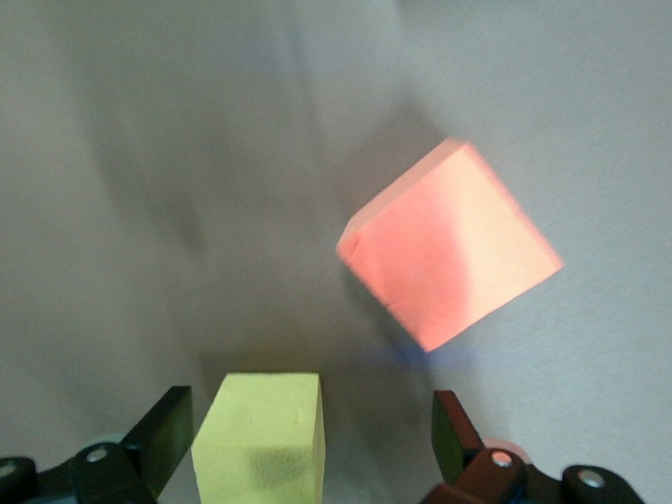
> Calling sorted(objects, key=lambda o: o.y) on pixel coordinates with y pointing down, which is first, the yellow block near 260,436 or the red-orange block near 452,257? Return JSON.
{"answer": "the red-orange block"}
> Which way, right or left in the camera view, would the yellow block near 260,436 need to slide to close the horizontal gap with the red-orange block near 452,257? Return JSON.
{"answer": "right"}
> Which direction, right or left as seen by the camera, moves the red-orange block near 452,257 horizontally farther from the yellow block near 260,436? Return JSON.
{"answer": "right"}
